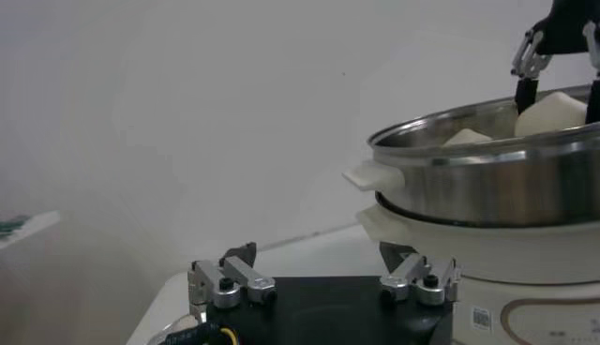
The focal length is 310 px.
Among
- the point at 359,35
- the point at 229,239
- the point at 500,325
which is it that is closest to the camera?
the point at 500,325

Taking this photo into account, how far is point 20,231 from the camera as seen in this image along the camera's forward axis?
1.473ft

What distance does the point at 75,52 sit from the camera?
56.8 centimetres

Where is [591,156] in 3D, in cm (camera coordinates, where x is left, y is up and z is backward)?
(-20.6, 1.5, -21.7)

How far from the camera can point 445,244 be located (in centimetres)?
29.0

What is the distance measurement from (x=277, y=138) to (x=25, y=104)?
0.480 metres

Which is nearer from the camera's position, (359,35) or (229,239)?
(359,35)

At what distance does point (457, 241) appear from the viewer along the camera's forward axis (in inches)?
10.98

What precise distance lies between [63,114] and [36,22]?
0.537ft

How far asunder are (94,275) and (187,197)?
274mm

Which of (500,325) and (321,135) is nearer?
(500,325)

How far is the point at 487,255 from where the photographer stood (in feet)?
0.874

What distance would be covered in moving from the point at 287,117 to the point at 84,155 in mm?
411

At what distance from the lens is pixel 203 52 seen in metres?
0.592

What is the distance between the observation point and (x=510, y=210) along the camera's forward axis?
9.61 inches

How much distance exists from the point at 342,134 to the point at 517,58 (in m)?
0.331

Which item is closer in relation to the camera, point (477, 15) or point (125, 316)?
point (477, 15)

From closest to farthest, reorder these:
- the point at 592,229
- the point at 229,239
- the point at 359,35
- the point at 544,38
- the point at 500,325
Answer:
the point at 592,229 < the point at 500,325 < the point at 544,38 < the point at 359,35 < the point at 229,239

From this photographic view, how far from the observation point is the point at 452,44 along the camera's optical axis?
2.087ft

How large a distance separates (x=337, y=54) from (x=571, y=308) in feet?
1.743

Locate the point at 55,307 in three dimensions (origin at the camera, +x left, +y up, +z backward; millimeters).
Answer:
(540, -287, -677)

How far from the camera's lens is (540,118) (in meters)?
0.362

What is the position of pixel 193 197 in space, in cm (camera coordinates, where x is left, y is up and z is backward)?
(22.5, -4.2, -65.3)
